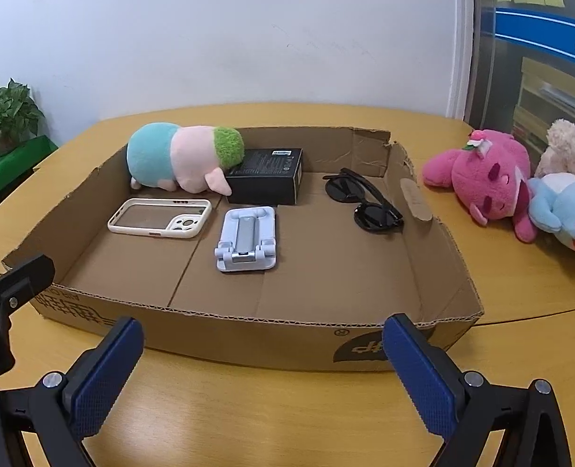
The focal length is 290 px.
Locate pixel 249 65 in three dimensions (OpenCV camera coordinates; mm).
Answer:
(-109, -522, 784)

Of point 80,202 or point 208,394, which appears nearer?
point 208,394

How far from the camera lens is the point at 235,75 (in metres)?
0.808

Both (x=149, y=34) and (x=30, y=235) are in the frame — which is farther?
(x=149, y=34)

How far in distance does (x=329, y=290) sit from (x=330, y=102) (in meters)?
0.741

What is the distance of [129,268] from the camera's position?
12.05 inches

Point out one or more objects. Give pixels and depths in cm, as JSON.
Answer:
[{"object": "shallow cardboard box", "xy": [214, 329], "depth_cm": 18.4}, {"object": "black carton", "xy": [268, 174], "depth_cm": 38.0}, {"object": "pale phone stand", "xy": [247, 240], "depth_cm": 31.7}, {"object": "pink plush", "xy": [483, 174], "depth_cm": 34.2}, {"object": "teal-pink-green plush", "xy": [186, 158], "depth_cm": 37.2}, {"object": "cream phone case", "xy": [160, 217], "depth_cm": 37.9}]

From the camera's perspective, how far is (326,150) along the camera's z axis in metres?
0.455

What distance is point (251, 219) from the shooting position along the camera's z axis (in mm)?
346

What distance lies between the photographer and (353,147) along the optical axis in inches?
17.68

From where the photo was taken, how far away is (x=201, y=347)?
209 mm

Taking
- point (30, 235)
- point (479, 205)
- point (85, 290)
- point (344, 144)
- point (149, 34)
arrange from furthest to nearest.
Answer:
point (149, 34) > point (344, 144) > point (479, 205) > point (85, 290) > point (30, 235)

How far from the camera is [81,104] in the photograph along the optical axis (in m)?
0.848

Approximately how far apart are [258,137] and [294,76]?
1.606ft

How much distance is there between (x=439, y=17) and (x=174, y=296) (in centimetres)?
100.6

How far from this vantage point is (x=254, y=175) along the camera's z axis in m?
0.380

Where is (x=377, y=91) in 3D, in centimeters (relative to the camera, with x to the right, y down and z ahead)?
(29.3, -44.7, 81.2)

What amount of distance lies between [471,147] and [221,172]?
36.3 centimetres
